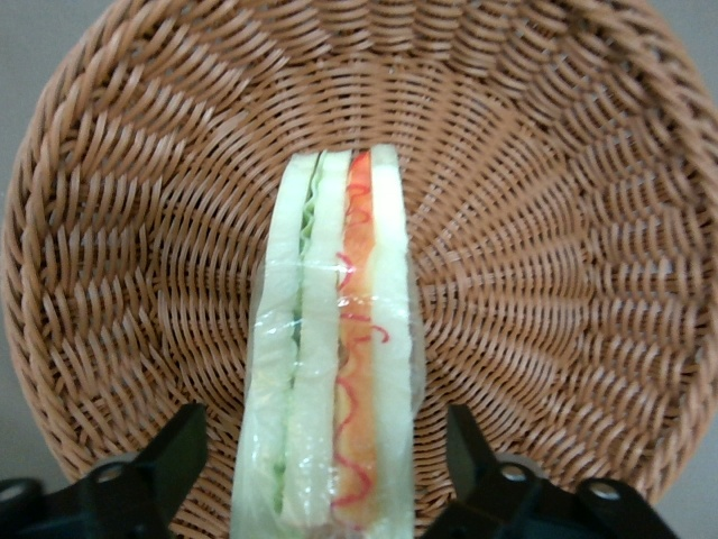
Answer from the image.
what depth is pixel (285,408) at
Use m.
about 0.121 m
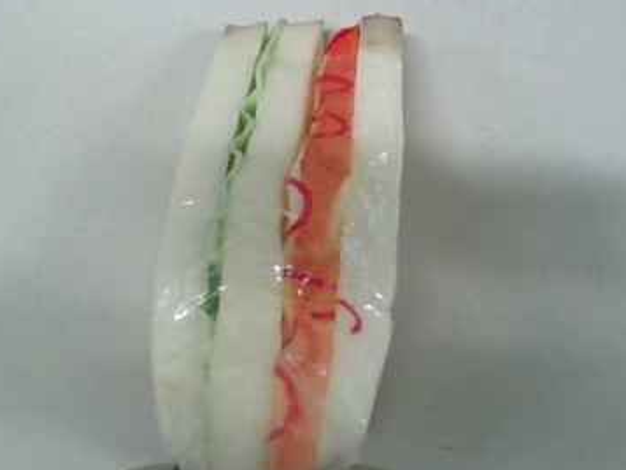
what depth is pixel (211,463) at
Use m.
about 0.116 m
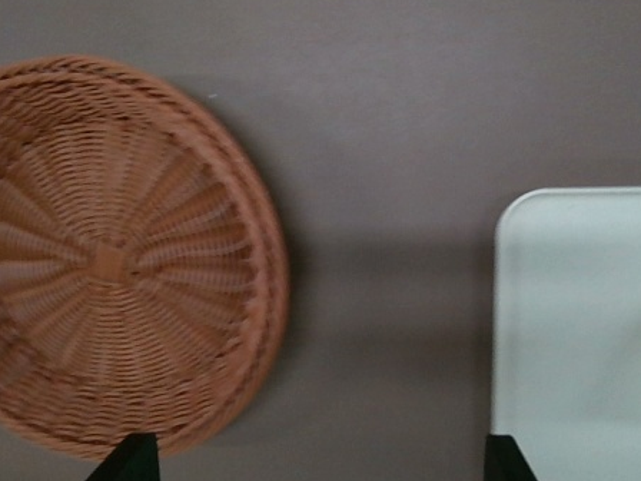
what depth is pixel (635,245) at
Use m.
about 0.382 m
